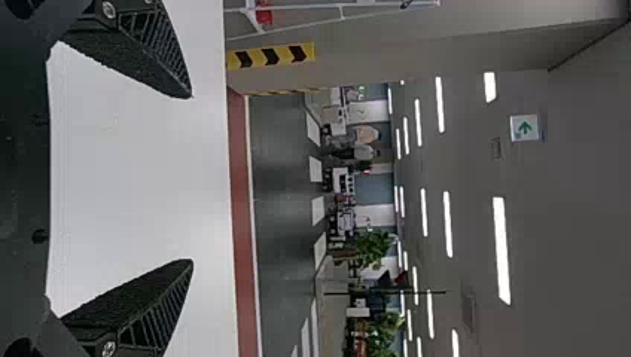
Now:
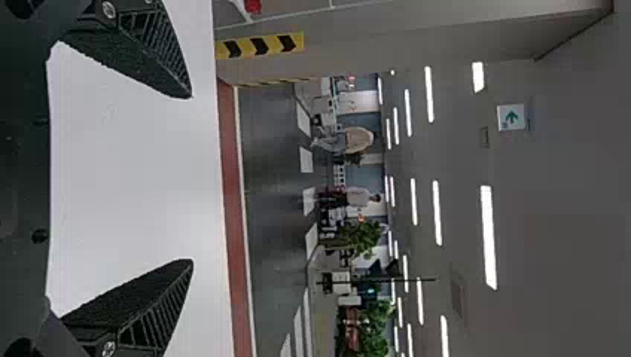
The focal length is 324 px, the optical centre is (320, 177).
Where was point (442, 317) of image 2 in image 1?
[453, 331]
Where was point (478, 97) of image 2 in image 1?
[490, 107]
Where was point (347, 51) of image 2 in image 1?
[357, 61]
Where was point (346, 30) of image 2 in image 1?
[356, 41]
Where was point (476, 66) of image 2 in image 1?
[488, 76]
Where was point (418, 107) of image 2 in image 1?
[429, 118]
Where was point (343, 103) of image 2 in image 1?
[352, 113]
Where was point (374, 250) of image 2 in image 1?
[383, 261]
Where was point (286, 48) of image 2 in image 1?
[297, 58]
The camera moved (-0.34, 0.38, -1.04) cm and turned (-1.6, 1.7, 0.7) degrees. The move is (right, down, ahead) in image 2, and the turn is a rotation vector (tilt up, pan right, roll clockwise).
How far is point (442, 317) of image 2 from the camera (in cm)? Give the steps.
Match in image 1: (453, 331)
Lens distortion: small
Corrected for the turn = (453, 331) rotated by (1.6, -1.7, -0.7) degrees = (442, 317)
Parallax in x = 442 - 442 = 0 px, too small to triangulate
Depth by eye ≈ 624.0 cm
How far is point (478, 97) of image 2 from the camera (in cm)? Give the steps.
Match in image 1: (490, 107)
Lens distortion: small
Corrected for the turn = (490, 107) rotated by (1.6, -1.7, -0.7) degrees = (478, 97)
Parallax in x = 478 - 478 = 0 px, too small to triangulate
Depth by eye ≈ 402.1 cm
